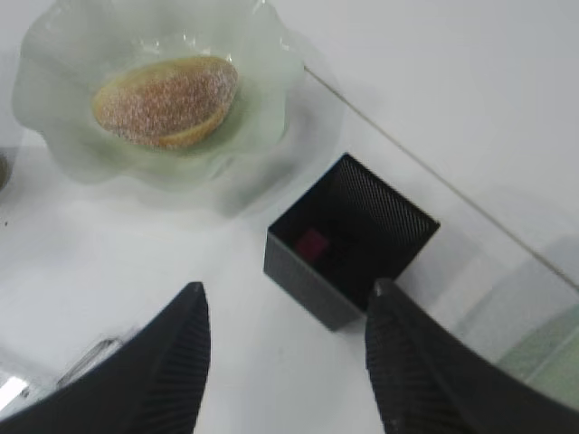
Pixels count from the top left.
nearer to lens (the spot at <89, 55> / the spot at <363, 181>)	the spot at <363, 181>
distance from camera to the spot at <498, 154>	40 cm
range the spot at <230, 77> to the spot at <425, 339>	31 cm
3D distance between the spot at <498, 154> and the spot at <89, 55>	37 cm
